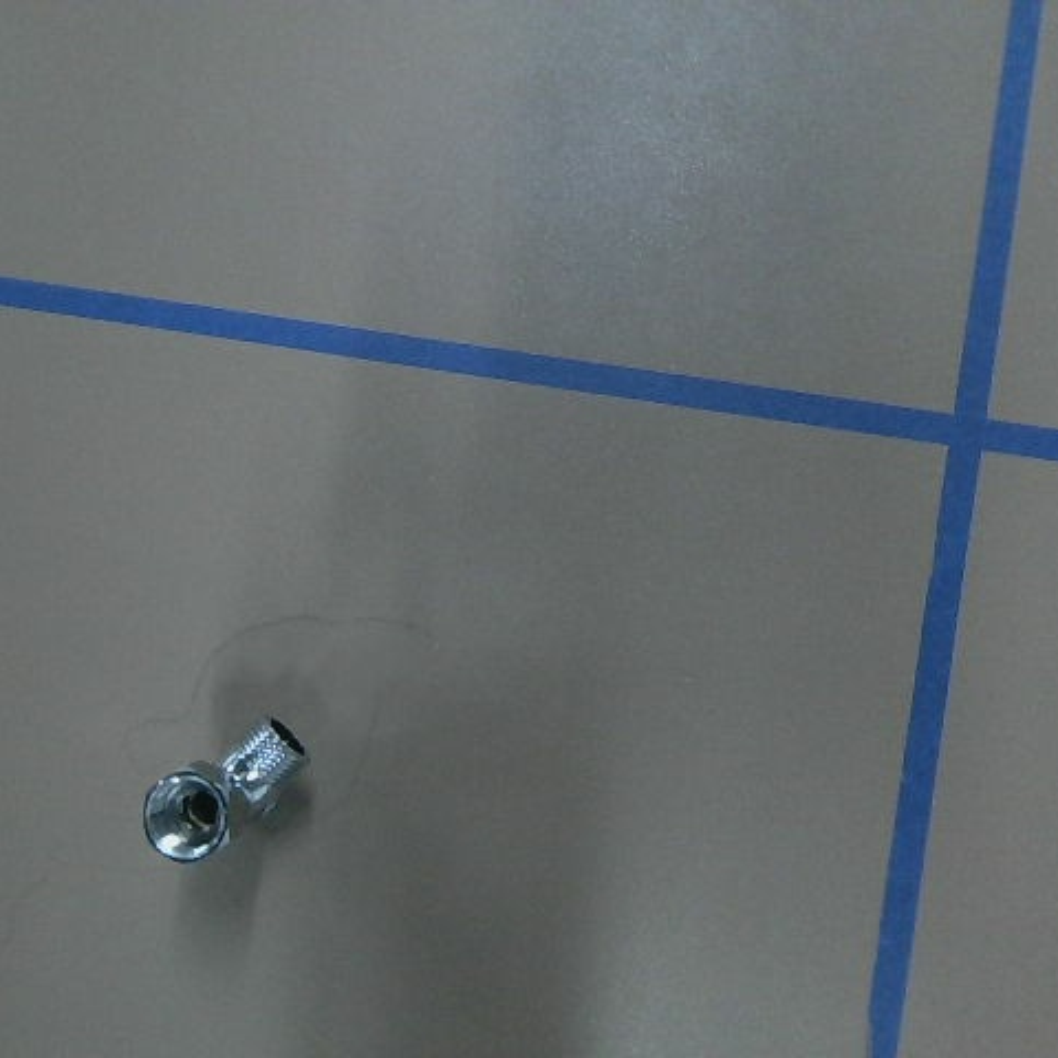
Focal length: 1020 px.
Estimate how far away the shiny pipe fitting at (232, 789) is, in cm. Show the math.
Actual span ≈ 4.9 cm
Edges: (147, 839), (302, 750)
Span in pixels = √((302 - 147)² + (839 - 750)²) = 179 px
Distance = focal length · actual span / span in pixels = 1020 · 4.9 / 179 = 27.9 cm
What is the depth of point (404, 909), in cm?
32.4
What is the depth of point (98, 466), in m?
0.35
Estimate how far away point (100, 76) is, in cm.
36.1
